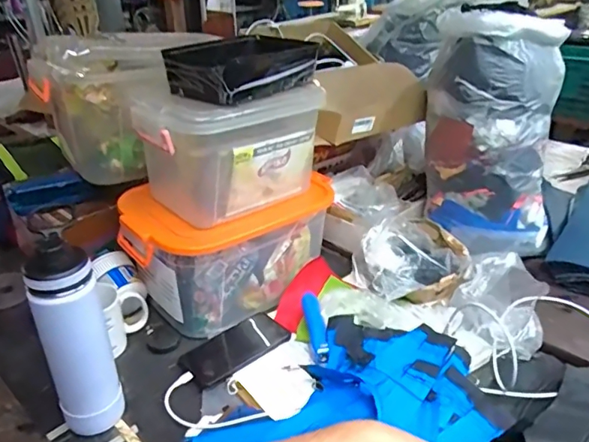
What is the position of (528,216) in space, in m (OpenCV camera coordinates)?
(0.416, -0.008, 0.897)

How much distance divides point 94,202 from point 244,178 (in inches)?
11.75

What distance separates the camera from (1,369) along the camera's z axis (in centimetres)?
76.0

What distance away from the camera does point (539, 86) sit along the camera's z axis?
0.83m

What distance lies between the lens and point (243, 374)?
2.336 feet

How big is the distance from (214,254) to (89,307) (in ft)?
0.69

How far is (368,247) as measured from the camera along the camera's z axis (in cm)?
83.3

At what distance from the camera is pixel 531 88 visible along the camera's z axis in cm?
82.3

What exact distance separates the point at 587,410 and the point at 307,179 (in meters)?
0.51

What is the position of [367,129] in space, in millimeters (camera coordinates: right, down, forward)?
(137, -173, 951)

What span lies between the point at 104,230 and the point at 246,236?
262 mm

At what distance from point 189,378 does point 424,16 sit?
1.04 m

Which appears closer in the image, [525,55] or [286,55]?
[286,55]

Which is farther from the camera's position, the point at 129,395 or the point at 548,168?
the point at 548,168

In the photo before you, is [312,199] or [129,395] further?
[312,199]

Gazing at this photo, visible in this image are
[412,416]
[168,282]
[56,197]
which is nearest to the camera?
[412,416]

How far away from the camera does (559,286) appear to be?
89.3cm

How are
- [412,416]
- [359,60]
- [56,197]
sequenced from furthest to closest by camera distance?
[359,60] > [56,197] > [412,416]

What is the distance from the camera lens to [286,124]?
2.457ft

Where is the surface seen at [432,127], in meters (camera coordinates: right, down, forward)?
(0.254, -0.173, 0.930)

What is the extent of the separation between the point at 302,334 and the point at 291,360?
0.05 m

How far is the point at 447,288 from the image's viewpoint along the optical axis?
2.726ft

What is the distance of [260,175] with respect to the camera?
755 millimetres
